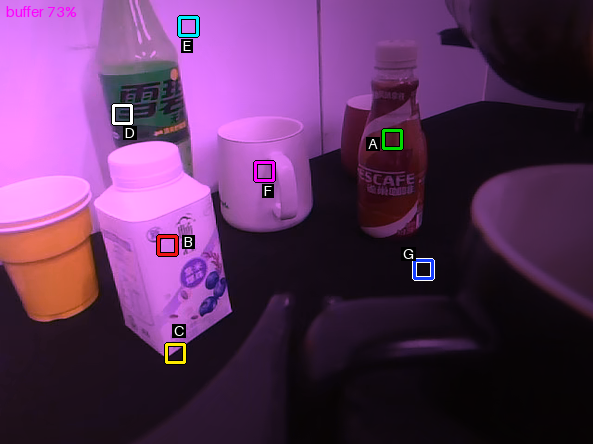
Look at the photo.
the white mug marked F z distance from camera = 38.4 cm
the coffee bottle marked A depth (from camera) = 34.9 cm
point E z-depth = 42.8 cm
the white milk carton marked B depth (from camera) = 25.1 cm
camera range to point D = 33.5 cm
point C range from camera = 27.2 cm
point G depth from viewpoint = 33.7 cm
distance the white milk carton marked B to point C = 6.9 cm
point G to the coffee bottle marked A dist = 10.1 cm
